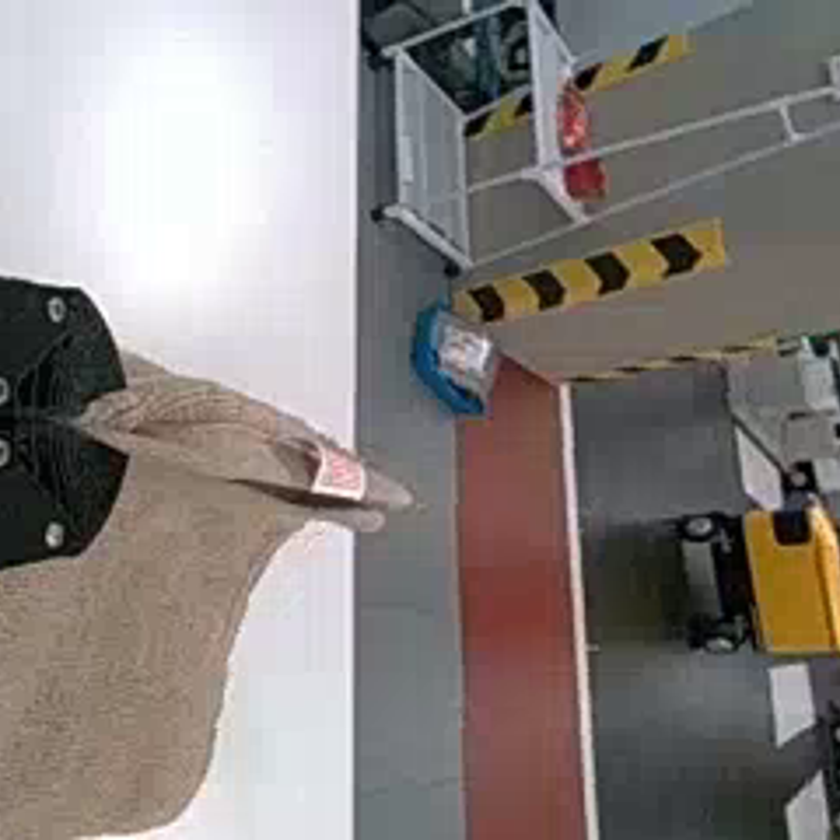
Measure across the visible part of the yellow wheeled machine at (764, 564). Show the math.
Real size ~ 69.9 cm
Opposite edges: (760, 514), (773, 653)
Size in pixels = sqrt((773 - 760)**2 + (653 - 514)**2) = 140 px
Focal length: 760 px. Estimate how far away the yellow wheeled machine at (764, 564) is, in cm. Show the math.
Distance from the camera = focal length * real size / size in pixels = 760 * 69.9 / 140 = 379.5 cm
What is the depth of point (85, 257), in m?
0.350
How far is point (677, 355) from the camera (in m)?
2.645
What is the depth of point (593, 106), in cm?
227.0
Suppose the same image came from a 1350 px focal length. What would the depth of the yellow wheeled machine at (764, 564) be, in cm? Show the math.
Distance from the camera = focal length * real size / size in pixels = 1350 * 69.9 / 140 = 674.0 cm
